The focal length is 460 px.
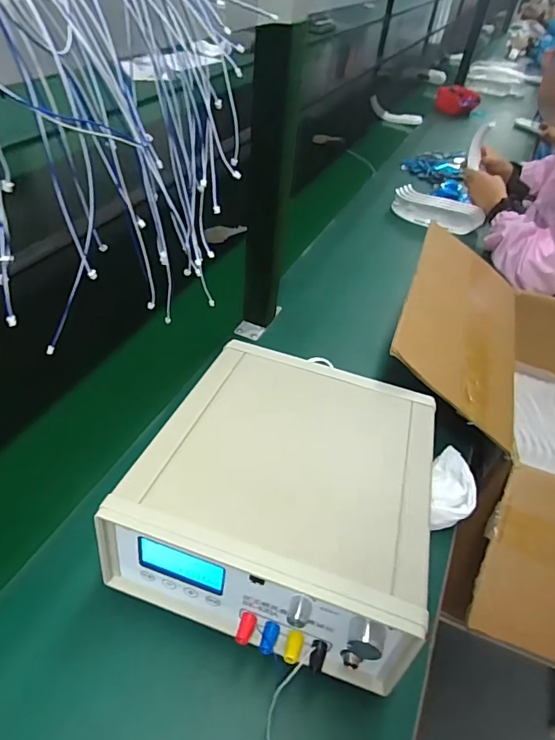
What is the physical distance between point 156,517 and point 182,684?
17.1cm

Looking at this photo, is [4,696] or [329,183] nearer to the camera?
[4,696]

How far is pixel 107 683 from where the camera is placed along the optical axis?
40.4 centimetres

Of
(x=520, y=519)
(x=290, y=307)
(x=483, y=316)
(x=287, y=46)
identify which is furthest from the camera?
(x=290, y=307)

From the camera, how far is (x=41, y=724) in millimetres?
378

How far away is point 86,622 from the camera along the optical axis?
1.389 ft

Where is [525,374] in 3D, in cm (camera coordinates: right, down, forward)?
(48.9, 0.9, 91.0)

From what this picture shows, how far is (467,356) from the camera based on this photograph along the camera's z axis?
620 millimetres

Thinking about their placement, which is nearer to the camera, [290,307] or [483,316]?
[483,316]

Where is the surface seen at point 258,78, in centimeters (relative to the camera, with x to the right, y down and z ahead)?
(-2.1, -33.0, 52.0)

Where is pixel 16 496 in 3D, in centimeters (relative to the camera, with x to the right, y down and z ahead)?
(-31.6, 15.4, 55.7)

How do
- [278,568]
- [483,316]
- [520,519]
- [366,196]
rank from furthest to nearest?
[366,196] → [483,316] → [520,519] → [278,568]

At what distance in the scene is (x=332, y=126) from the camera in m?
1.455

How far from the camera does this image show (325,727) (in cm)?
40.1

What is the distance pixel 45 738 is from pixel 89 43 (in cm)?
51.3

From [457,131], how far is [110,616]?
1748mm

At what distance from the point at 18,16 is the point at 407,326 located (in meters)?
0.469

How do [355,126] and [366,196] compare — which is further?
[355,126]

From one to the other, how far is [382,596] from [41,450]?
1.517ft

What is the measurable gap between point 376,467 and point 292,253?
1.934ft

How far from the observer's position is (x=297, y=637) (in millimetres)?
372

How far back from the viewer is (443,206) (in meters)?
1.018

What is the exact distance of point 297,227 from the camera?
1.018 metres
